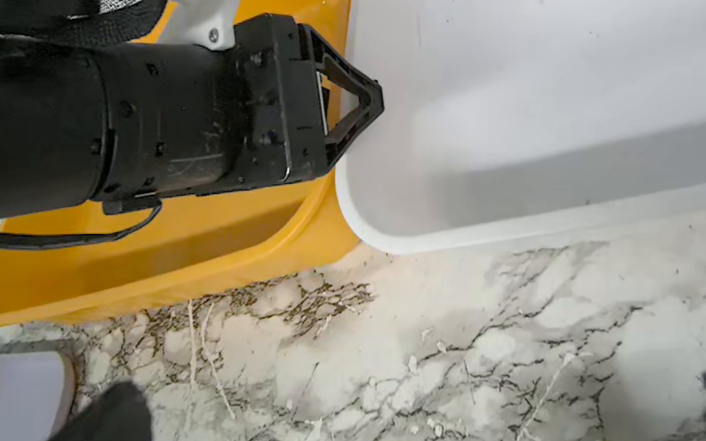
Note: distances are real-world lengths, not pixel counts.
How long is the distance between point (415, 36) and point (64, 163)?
25.9 centimetres

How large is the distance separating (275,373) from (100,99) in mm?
238

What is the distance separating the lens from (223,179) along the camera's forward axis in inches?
9.59

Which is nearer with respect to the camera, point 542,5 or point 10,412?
point 542,5

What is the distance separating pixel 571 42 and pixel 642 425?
0.622 ft

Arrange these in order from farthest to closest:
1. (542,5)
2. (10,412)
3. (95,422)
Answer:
(10,412) → (542,5) → (95,422)

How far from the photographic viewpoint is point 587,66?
0.309 m

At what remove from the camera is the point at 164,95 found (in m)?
0.215

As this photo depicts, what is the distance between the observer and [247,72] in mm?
239

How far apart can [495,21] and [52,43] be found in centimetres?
26.3

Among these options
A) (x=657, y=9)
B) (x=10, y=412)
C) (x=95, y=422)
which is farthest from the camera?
(x=10, y=412)

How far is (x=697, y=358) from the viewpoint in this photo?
0.244m

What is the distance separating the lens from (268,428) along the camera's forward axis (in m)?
0.385

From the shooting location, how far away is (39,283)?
54.2 cm

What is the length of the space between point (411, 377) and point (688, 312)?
0.146 m

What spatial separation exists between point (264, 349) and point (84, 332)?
0.218 m

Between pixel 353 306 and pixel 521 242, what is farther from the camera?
pixel 353 306

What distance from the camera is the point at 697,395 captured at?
0.241 m

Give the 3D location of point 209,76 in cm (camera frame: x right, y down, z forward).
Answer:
(-5.6, -5.4, 23.0)

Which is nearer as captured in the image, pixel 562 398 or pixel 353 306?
pixel 562 398

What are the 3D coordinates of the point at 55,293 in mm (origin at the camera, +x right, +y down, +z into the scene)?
(-243, 49, 536)

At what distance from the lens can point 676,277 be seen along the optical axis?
0.257 metres

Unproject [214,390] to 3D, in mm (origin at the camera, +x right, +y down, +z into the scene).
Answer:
(-87, 99, 425)
